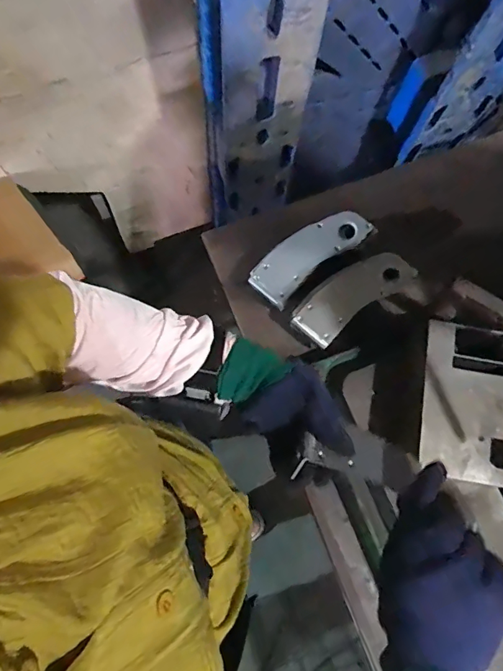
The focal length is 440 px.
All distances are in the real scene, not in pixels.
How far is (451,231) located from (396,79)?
390mm

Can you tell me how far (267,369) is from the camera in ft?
1.49

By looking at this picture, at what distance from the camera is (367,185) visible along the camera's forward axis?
0.75m

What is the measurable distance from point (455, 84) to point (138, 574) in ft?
3.00

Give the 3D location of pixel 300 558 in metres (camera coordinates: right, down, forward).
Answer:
(0.142, 0.638, 1.274)

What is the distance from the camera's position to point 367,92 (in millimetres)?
941

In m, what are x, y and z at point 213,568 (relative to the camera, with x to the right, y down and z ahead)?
(-0.033, 0.200, 0.383)

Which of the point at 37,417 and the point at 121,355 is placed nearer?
the point at 37,417

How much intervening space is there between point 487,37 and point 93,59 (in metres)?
0.64

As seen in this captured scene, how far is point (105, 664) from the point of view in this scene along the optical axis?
8.23 inches

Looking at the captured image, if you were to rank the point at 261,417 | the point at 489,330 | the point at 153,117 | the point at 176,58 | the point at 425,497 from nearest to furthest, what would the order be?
1. the point at 425,497
2. the point at 261,417
3. the point at 489,330
4. the point at 176,58
5. the point at 153,117

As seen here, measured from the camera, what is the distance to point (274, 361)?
45.7cm

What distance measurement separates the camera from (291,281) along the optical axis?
627 millimetres

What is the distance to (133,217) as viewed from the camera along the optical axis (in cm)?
117.7

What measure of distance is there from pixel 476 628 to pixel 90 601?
291 millimetres

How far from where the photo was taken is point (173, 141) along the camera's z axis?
3.222 feet

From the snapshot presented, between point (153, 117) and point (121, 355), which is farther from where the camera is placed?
point (153, 117)

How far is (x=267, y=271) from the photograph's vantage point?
2.068 ft

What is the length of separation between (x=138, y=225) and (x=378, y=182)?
710 mm

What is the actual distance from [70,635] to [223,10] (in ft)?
2.09

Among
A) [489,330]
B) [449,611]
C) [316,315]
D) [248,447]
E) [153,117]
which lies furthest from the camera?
[248,447]

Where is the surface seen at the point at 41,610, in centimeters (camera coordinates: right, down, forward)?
(-9.2, 12.0, 19.4)

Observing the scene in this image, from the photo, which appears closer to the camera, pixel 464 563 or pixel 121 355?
pixel 464 563
